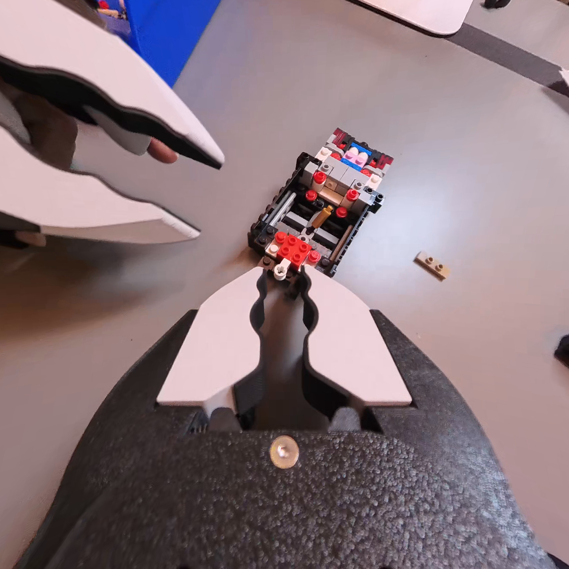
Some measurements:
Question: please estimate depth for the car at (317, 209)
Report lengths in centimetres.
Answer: 16.4 centimetres

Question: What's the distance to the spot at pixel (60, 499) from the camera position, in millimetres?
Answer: 46 millimetres

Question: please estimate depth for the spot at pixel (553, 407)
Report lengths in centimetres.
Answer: 14.8 centimetres

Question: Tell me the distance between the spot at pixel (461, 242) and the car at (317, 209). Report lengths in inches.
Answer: 4.5 inches

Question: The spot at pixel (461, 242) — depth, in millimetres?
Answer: 180 millimetres

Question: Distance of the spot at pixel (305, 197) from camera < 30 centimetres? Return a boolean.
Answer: true

